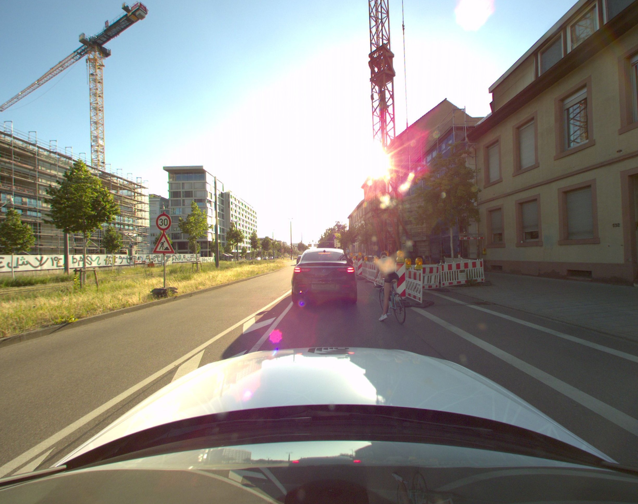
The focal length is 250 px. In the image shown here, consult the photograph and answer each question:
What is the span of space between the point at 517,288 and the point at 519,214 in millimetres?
5370

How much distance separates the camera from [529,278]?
430 inches

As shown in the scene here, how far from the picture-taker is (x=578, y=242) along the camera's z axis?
952 centimetres

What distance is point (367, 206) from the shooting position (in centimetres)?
4925

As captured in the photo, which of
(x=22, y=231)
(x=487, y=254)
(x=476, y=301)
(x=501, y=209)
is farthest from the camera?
(x=22, y=231)

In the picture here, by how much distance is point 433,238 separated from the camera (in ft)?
59.2

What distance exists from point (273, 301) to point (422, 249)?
11.5m

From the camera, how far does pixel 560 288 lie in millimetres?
8410

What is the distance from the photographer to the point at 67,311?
6.29 meters

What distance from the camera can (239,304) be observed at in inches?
308

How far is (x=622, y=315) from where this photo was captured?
529 centimetres

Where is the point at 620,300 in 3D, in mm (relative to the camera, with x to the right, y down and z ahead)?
(7984, 1257, 6464)

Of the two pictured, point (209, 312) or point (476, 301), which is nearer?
point (209, 312)

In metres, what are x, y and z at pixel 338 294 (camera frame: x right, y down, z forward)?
(0.61, 1.33, 7.95)

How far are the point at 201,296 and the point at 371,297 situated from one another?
620 centimetres

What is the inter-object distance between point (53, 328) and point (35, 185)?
188ft

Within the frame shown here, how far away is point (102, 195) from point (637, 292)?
19.4 metres

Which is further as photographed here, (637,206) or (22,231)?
(22,231)

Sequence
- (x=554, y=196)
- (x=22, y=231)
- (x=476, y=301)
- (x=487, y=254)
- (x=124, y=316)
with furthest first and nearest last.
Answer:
(x=22, y=231)
(x=487, y=254)
(x=554, y=196)
(x=476, y=301)
(x=124, y=316)

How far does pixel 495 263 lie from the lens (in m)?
14.2

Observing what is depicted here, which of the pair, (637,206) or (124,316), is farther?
(637,206)

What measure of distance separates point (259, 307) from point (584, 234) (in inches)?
488

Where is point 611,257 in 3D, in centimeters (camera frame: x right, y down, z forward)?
(1015, 18, 849)
